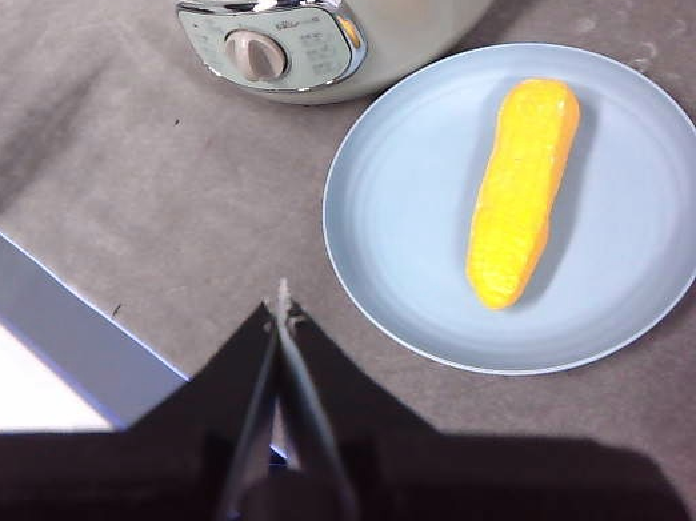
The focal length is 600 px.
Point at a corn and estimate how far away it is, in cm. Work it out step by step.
Position in the image: (540, 111)
Edge pixels: (488, 307), (549, 79)
Apparent span = √((549 - 488)² + (307 - 79)²) = 236 px
Physical span ≈ 13.0 cm
Distance from the camera = focal length · physical span / apparent span = 600 · 13.0 / 236 = 33.1 cm
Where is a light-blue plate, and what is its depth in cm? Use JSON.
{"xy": [618, 264], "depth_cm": 30.6}
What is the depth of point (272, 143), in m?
0.438
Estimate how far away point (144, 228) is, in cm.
44.7
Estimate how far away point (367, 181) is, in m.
0.383
